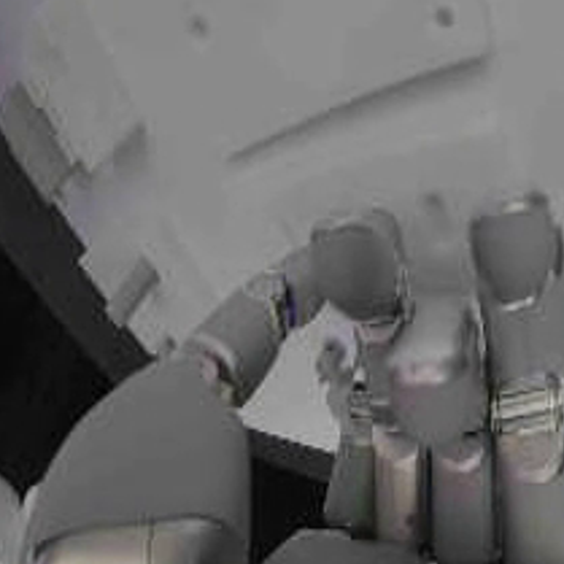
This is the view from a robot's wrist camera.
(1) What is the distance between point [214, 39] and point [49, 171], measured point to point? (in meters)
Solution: About 0.138 meters.
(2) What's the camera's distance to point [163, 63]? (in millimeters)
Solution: Depth: 140 millimeters.
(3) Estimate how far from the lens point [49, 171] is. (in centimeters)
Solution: Looks like 19.6 centimeters.
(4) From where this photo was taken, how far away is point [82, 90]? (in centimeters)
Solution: 14.9 centimeters from the camera.
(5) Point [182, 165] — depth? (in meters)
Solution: About 0.173 meters from the camera.
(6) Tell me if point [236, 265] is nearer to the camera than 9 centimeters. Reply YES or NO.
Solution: NO
